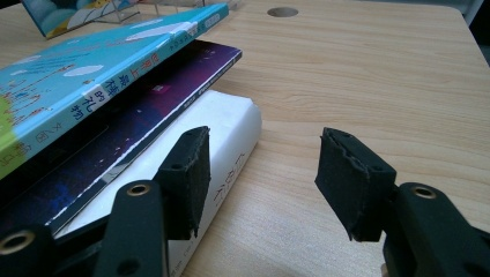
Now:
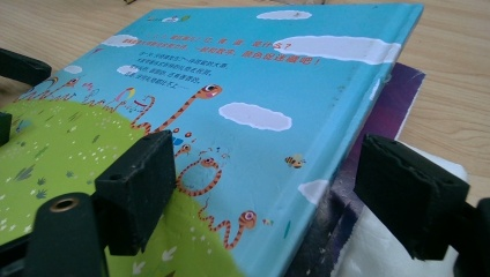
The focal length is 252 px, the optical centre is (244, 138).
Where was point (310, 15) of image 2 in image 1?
[161, 20]
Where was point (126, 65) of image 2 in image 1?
[20, 70]
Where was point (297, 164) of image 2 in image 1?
[88, 82]
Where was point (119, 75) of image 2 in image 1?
[10, 76]
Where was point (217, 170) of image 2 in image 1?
[38, 98]
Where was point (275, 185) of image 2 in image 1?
[68, 93]
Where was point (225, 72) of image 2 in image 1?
[86, 56]
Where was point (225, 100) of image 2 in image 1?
[72, 69]
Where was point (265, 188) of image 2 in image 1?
[61, 96]
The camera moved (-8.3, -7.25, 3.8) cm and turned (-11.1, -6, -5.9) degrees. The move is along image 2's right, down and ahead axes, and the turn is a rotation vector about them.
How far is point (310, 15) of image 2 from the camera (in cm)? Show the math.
Match in image 1: (161, 20)
Lens distortion: small
Without the rotation = (161, 20) rotated by (11.1, 6, 5.9) degrees = (197, -50)
Shift in x = 197 - 310 = -113 px
Pixels from centre = 197 - 244 = -47 px
Depth = (focal length * move right - pixels from centre * move ahead) / shift = (252 * (-8.3) - (-47) * 3.8) / (-113) = (-2091.6 - (-178.6)) / (-113) = -1913 / (-113) = 16.9 cm
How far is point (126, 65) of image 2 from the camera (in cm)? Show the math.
Match in image 1: (20, 70)
Lens distortion: small
Without the rotation = (20, 70) rotated by (11.1, 6, 5.9) degrees = (58, 0)
Shift in x = 58 - 126 = -68 px
Pixels from centre = 58 - 244 = -186 px
Depth = (focal length * move right - pixels from centre * move ahead) / shift = (252 * (-8.3) - (-186) * 3.8) / (-68) = (-2091.6 - (-706.8)) / (-68) = -1384.8 / (-68) = 20.4 cm
